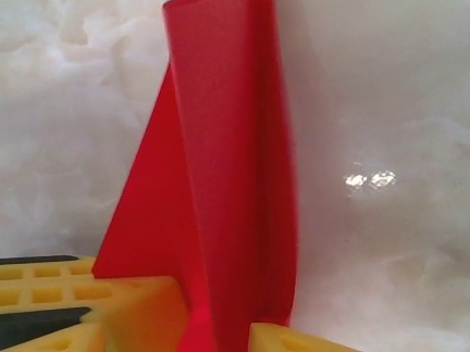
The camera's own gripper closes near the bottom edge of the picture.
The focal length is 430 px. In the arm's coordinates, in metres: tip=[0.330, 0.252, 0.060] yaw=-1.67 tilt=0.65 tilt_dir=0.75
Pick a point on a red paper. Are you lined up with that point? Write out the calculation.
Red paper: pixel (169, 234)
Where the gripper would land, going straight down: (253, 287)
Error right in the image ≈ -0.015 m
Error up in the image ≈ 0.020 m
Image right, in the arm's axes = (cos(yaw), sin(yaw)) = (cos(-1.67), sin(-1.67)) = (-0.099, -0.995)
Image up, in the arm's axes = (-sin(yaw), cos(yaw)) = (0.995, -0.099)
Move = error right × image right + error up × image up = -0.015 × (-0.099, -0.995) + 0.020 × (0.995, -0.099) = (0.021, 0.013) m
Target = tip + move = (0.330, 0.252) + (0.021, 0.013) = (0.351, 0.265) m
Distance to move = √(0.021² + 0.013²) = 0.025 m
Lined up (within 0.02 m)? 0.025 ≥ 0.02, so no
